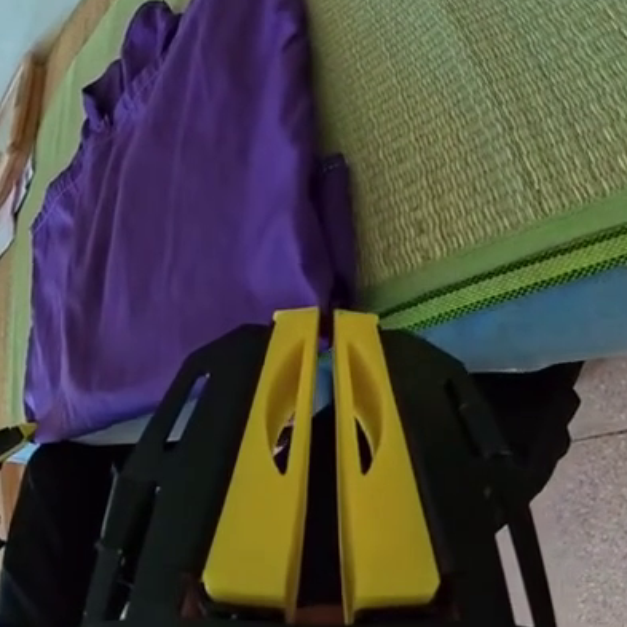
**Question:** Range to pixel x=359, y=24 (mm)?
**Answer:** 318 millimeters

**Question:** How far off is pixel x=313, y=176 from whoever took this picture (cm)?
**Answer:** 28.8 centimeters

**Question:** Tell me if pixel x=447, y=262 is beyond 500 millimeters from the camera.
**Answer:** no

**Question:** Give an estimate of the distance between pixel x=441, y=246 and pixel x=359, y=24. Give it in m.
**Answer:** 0.208 meters

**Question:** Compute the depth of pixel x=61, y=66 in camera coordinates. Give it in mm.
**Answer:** 1011 millimeters

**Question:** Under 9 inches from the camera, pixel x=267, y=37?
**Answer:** no

